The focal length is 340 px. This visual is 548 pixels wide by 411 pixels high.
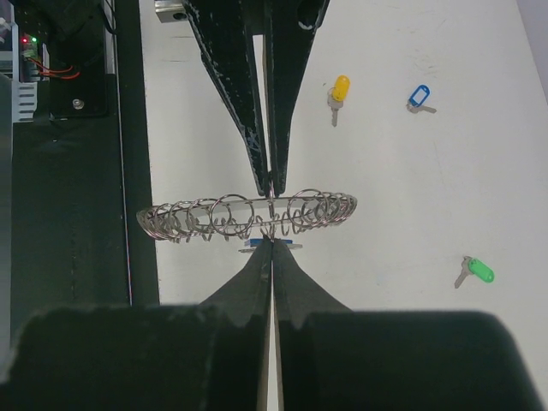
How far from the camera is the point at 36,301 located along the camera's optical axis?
0.391 metres

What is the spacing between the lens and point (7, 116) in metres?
0.430

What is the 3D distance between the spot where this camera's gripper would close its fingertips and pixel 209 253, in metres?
0.309

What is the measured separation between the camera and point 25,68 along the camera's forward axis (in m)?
0.448

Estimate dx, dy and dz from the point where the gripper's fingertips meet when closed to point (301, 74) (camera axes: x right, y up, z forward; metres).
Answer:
(0.011, 0.068, -0.024)

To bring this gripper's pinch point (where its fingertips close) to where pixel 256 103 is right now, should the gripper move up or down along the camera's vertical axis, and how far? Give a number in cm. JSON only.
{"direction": "up", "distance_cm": 5.9}

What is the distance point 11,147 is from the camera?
0.422m

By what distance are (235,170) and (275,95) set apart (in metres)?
0.349

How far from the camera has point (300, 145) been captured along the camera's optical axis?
499mm

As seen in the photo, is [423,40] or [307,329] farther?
[423,40]

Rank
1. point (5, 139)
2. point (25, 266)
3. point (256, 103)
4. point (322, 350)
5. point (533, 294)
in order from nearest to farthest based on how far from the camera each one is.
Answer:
1. point (322, 350)
2. point (256, 103)
3. point (25, 266)
4. point (5, 139)
5. point (533, 294)

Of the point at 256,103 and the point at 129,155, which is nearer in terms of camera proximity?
the point at 256,103

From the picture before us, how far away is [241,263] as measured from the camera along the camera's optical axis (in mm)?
449

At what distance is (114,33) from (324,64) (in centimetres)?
32.0

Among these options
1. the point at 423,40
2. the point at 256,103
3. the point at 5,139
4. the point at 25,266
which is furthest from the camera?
the point at 423,40

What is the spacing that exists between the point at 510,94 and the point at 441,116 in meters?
0.158

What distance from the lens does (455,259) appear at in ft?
1.674

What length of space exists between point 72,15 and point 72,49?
0.080m

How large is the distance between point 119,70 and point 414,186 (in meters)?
0.473

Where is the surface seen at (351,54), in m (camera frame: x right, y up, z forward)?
(0.127, 0.257, 0.550)

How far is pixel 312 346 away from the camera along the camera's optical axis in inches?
1.37

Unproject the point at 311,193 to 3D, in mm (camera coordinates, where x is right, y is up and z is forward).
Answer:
(52, 24, 484)

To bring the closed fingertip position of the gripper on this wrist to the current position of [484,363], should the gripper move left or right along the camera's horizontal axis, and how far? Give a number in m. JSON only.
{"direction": "right", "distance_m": 0.020}

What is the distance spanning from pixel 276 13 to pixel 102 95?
1.391 ft

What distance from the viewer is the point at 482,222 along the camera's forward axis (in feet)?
1.747

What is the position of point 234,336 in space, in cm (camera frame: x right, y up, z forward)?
(-0.5, -1.6, 4.2)
